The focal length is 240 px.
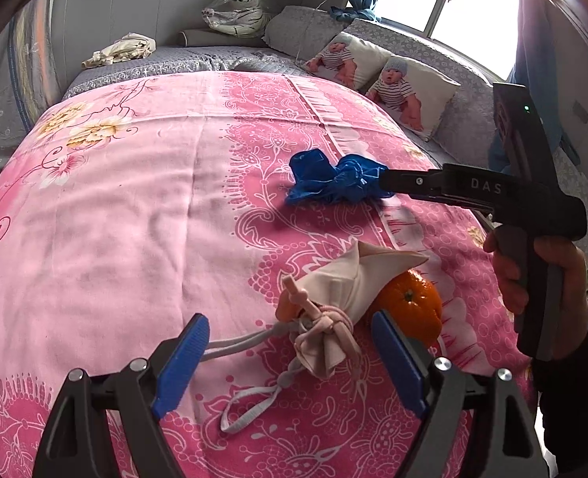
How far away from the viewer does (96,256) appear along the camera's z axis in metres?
0.13

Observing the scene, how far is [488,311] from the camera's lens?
0.17m

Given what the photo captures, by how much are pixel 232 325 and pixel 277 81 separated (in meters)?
0.43

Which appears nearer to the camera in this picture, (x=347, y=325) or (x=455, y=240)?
(x=347, y=325)

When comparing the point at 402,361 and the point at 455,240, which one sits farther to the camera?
the point at 455,240

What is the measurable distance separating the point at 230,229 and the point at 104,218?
10.7 cm

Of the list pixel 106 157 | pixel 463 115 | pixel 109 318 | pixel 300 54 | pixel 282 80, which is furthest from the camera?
pixel 300 54

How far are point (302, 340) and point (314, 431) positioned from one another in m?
0.06

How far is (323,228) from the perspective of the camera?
0.643 feet

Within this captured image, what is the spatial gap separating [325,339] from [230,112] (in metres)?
0.30

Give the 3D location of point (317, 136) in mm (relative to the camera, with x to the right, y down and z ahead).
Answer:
(30, -130, 289)

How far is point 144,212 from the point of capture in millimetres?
164

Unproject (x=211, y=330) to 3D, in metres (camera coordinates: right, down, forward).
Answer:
(-0.046, 0.051, 0.124)

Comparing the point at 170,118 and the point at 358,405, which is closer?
the point at 358,405

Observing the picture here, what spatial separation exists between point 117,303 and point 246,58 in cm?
147.1

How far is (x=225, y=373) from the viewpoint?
0.363ft

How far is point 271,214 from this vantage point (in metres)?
0.19

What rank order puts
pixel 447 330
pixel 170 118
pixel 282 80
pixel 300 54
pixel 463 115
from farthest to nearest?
pixel 300 54
pixel 463 115
pixel 282 80
pixel 170 118
pixel 447 330

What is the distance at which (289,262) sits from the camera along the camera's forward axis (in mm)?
166

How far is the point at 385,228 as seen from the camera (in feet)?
0.70

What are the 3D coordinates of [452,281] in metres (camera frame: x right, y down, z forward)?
(0.148, 0.037, 0.189)

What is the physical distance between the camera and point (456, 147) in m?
0.91

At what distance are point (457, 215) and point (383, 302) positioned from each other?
8.15 inches
